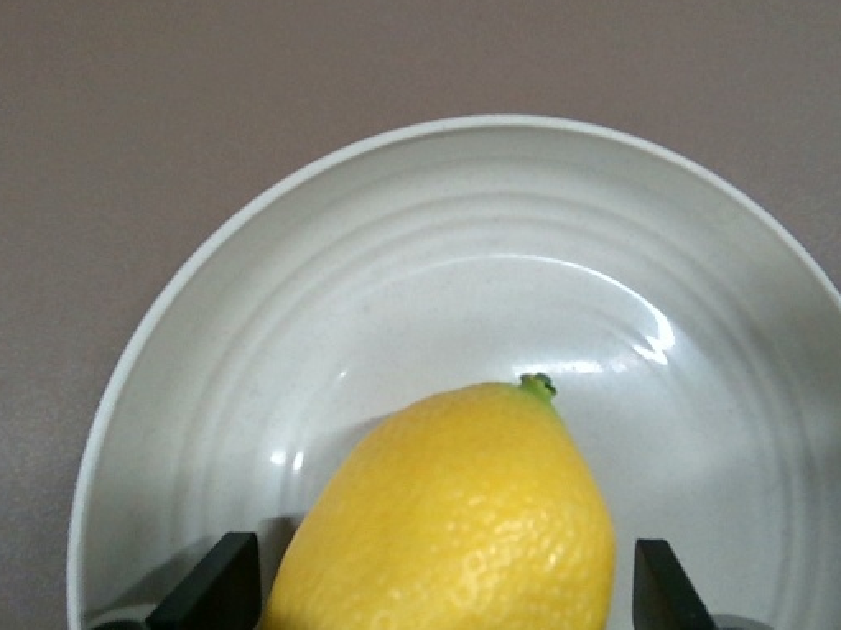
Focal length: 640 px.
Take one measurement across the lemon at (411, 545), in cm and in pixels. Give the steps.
Physical size ≈ 6.1 cm
Opposite edges: (290, 545), (614, 545)
Size in the image = 614 - 290 = 324 px
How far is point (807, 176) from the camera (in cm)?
20.0
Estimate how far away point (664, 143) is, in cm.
19.2
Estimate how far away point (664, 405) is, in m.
0.174
